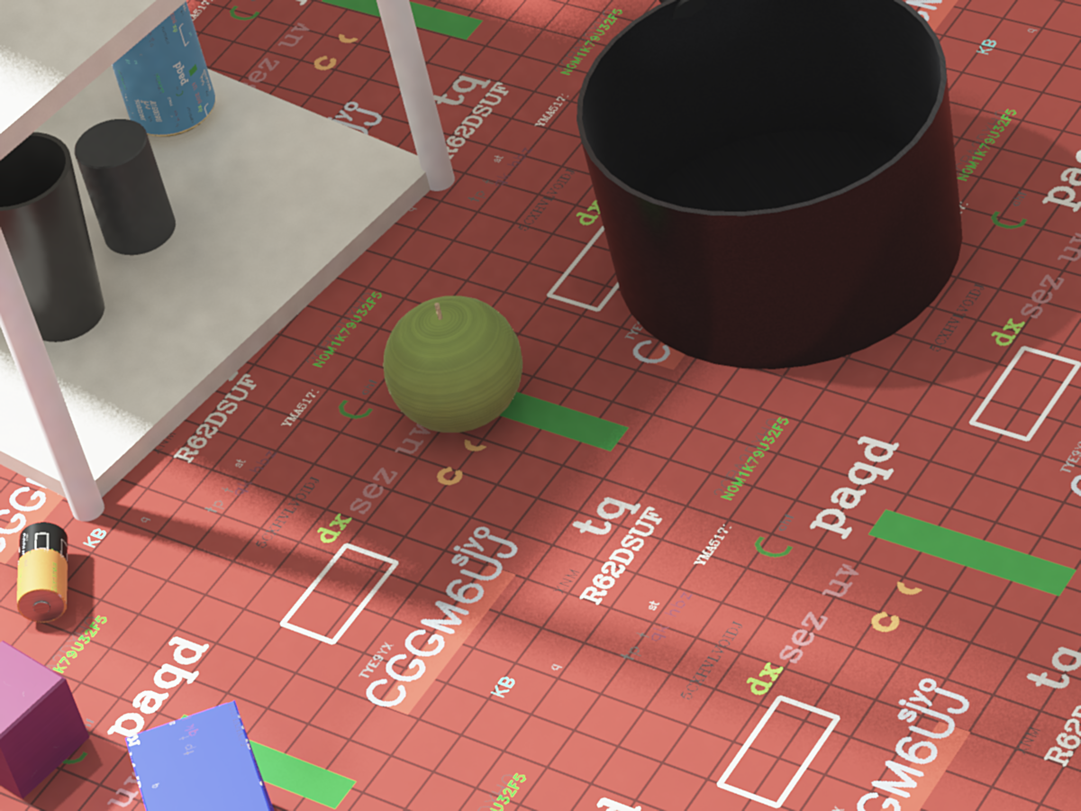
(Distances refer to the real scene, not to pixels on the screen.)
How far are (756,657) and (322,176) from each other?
0.464 metres

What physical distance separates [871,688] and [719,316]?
0.251 meters

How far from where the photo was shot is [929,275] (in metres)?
2.022

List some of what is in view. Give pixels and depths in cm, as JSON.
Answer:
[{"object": "battery", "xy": [42, 572], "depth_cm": 197.5}, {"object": "cup", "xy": [49, 238], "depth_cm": 206.1}]

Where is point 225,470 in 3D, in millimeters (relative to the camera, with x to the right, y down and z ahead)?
(-171, 36, 2042)

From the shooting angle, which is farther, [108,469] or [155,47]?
[155,47]

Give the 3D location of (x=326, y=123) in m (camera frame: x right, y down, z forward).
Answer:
(-0.126, -0.167, 2.217)

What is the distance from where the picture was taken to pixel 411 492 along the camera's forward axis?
2.005 m

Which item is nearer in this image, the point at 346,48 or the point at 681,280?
the point at 681,280

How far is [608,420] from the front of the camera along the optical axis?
201.7 centimetres

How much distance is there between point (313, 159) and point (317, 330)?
132 mm

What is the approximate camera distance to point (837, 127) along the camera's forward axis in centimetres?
214.3

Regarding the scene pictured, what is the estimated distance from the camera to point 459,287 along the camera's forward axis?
2113mm

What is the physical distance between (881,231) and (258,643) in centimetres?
39.1

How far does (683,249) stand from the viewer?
1.974 m

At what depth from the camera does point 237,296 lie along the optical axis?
6.957 feet

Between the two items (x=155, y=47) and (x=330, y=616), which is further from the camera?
(x=155, y=47)

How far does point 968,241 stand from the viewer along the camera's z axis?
206.6 cm
